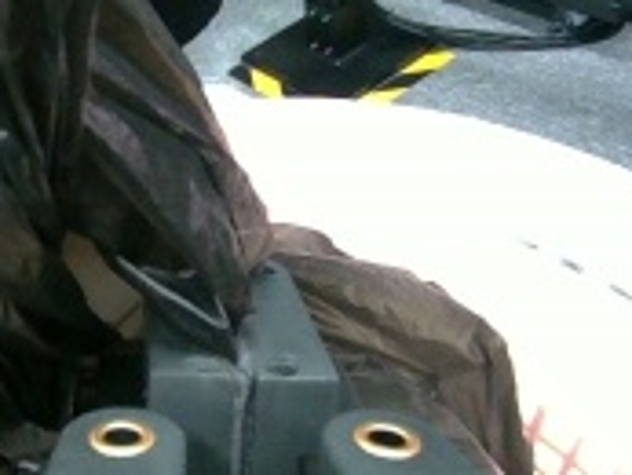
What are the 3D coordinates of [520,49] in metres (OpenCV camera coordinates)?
(0.407, -0.388, 1.782)

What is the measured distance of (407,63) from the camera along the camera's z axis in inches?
68.74

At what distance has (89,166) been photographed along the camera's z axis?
9.0 cm

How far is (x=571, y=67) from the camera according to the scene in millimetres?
1735

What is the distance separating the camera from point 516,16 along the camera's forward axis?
1831 mm

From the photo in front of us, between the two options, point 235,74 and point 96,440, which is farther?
point 235,74

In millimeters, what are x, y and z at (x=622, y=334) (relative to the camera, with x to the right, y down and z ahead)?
(67, 22, 198)

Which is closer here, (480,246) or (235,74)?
(480,246)

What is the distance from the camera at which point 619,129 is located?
1590 millimetres

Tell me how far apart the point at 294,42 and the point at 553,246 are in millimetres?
1664

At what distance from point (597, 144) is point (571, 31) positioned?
0.333 meters

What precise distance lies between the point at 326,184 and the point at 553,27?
66.77 inches

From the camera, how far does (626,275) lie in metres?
0.192

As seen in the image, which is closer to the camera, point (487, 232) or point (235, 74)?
point (487, 232)

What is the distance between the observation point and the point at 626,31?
5.928ft

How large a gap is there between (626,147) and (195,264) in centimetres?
156.5

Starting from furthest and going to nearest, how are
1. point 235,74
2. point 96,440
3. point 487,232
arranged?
point 235,74 → point 487,232 → point 96,440

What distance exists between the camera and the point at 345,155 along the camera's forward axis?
8.60 inches

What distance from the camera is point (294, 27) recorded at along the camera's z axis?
182.0 centimetres

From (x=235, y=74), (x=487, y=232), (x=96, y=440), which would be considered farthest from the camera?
(x=235, y=74)

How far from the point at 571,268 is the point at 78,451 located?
0.507ft

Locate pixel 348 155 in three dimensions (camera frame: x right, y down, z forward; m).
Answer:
(0.008, -0.022, 0.218)

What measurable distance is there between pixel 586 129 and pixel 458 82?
0.266 m
